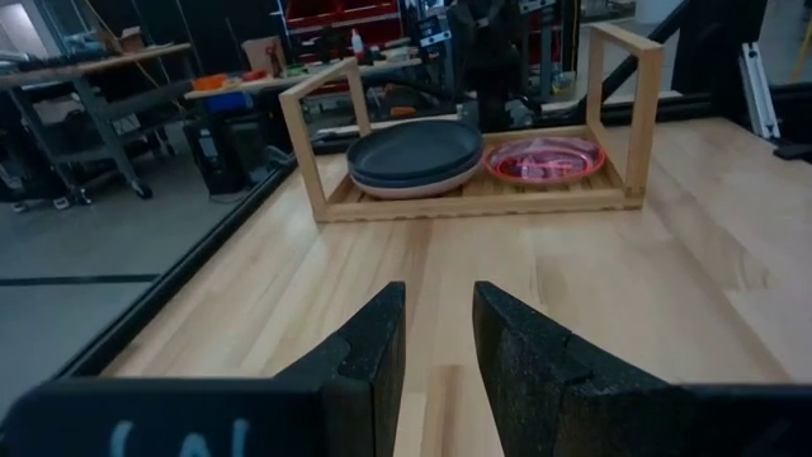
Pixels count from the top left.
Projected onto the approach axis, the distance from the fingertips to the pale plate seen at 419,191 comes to 41.6 cm.
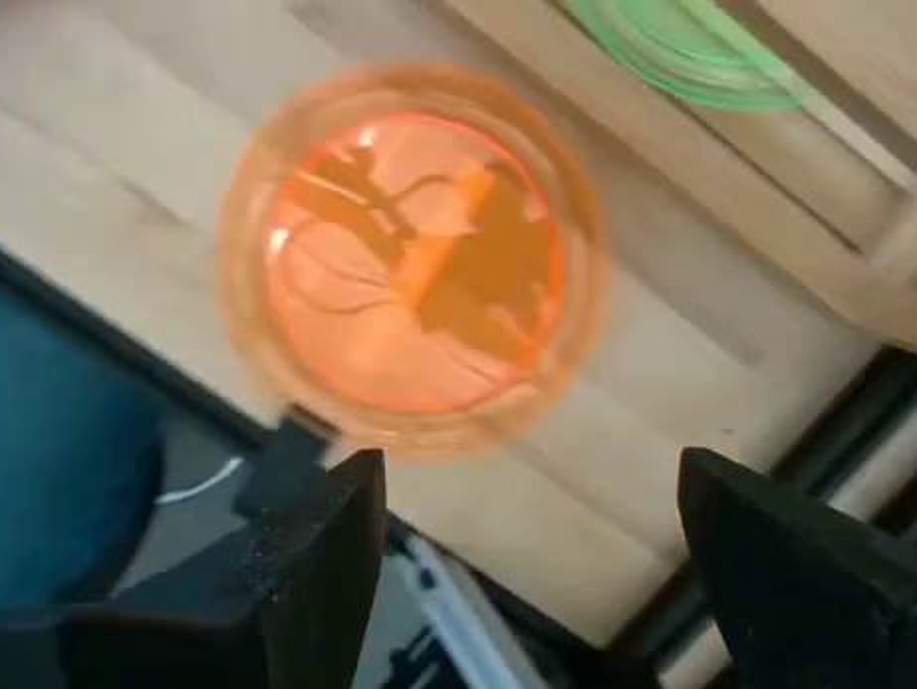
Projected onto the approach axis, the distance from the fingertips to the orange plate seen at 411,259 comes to 15.1 cm.
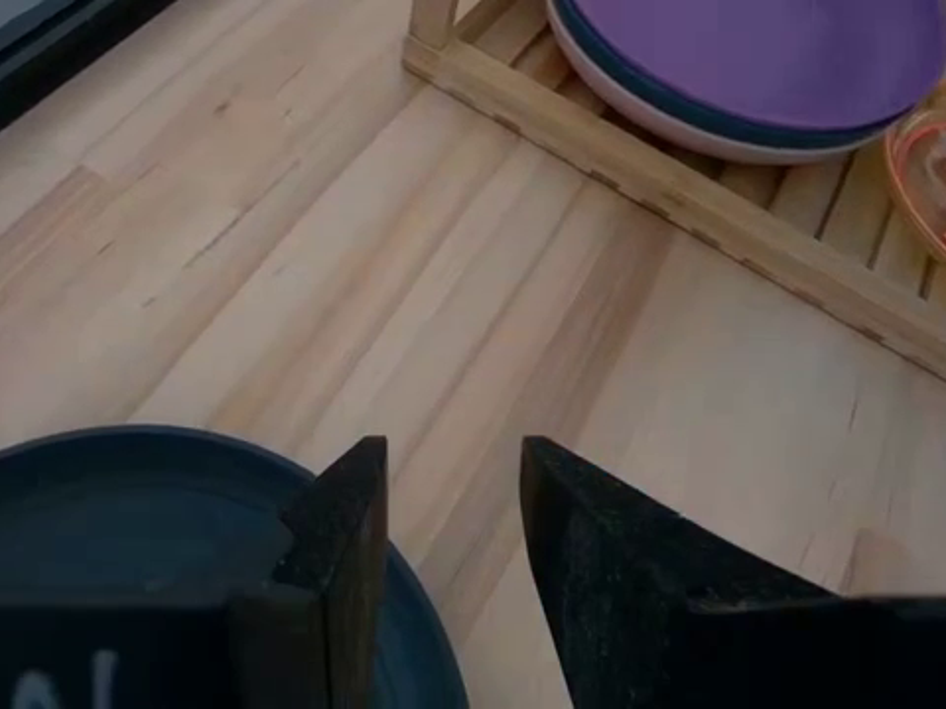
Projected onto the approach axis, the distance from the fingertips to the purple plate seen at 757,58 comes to 24.7 cm.
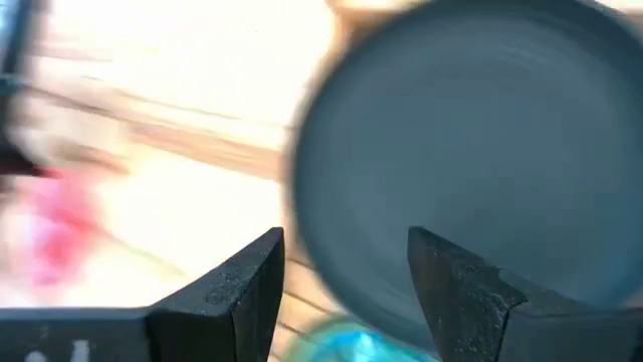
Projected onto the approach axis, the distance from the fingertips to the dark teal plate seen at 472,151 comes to 8.7 cm.
